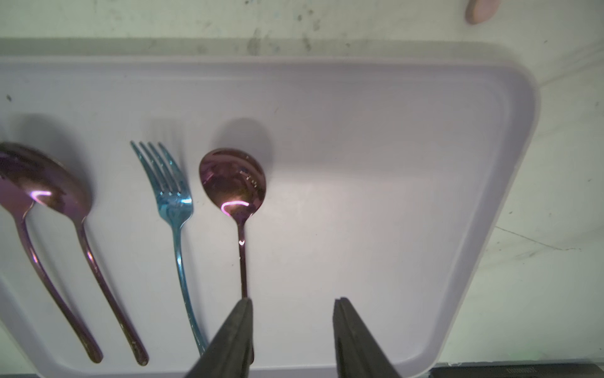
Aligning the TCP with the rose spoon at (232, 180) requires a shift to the left.
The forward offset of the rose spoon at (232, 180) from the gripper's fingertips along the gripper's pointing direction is 57 mm.
